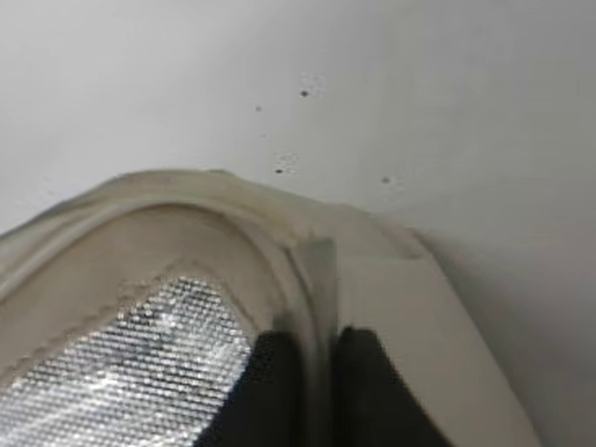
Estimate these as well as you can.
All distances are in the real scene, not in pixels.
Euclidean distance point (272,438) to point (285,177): 20.0 cm
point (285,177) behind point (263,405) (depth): 19.0 cm
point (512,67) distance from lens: 25.1 cm
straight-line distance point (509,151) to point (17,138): 20.1 cm
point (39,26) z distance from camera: 33.2 cm
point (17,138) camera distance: 33.4 cm
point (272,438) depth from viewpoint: 8.6 cm
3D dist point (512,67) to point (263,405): 18.8 cm
